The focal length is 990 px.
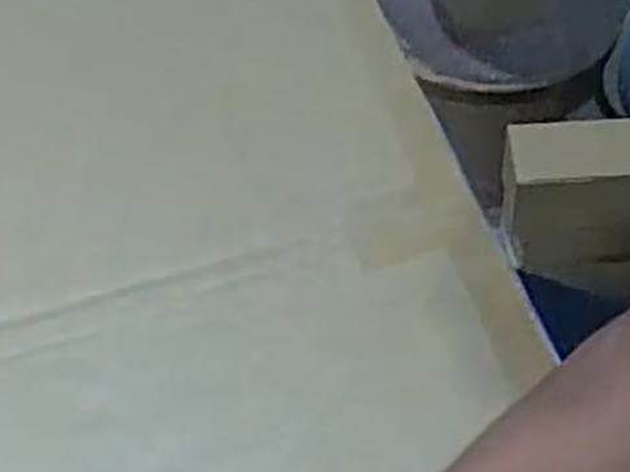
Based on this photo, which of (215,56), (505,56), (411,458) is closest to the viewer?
(411,458)

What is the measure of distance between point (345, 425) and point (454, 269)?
3.80 inches

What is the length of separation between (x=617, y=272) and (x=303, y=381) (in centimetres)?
88.3

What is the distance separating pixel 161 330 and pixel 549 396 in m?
0.195

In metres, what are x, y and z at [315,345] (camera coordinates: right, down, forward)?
(0.001, 0.053, 0.485)

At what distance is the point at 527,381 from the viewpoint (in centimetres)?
45.6

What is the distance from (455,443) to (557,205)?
0.757 meters

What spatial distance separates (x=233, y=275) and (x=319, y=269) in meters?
0.044

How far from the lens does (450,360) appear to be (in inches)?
18.64

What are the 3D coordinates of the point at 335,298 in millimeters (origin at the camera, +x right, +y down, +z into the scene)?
(10, 31, 501)

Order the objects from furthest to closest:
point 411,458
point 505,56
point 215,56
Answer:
point 505,56 → point 215,56 → point 411,458

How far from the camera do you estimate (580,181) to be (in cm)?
113.1

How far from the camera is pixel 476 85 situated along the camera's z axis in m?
1.219

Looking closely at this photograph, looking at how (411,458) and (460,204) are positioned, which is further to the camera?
(460,204)

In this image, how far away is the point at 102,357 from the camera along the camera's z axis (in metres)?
0.481

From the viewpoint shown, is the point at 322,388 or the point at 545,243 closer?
the point at 322,388

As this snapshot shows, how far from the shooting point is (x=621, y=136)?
1.154 m

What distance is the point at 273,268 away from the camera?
0.511 m

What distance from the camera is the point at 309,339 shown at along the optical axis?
0.488 meters

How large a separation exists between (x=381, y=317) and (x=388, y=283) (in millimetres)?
19

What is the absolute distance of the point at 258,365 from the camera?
48.1cm

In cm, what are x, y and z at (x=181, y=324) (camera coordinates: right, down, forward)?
(-6.5, 4.3, 49.3)
